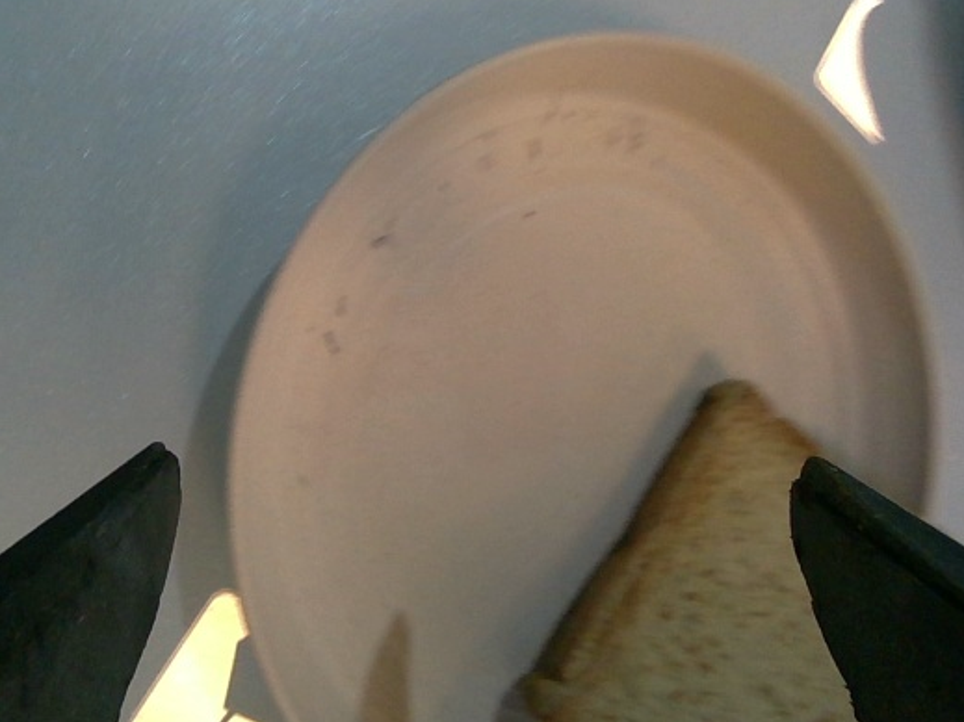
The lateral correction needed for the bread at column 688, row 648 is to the right.
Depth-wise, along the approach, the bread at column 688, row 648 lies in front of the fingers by 1.8in.
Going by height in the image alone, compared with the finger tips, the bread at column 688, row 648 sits lower.
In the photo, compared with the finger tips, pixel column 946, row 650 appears lower.
